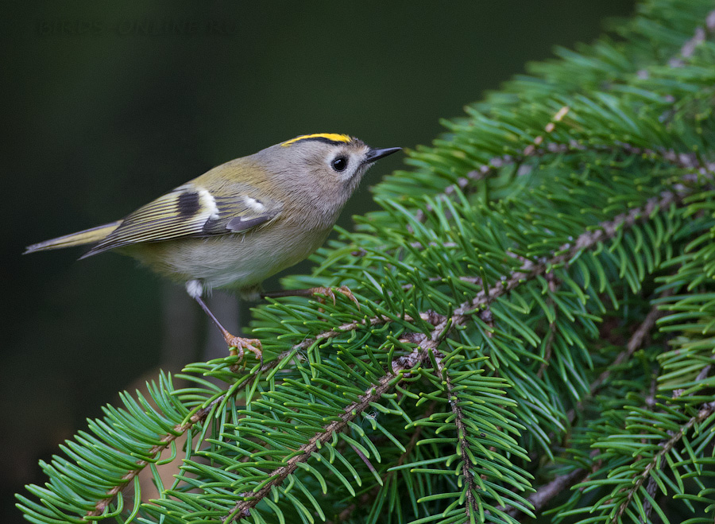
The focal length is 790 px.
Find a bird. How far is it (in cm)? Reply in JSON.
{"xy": [240, 222], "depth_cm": 16.7}
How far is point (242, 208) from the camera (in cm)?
17.1
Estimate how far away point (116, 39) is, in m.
0.25
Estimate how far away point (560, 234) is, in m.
0.14
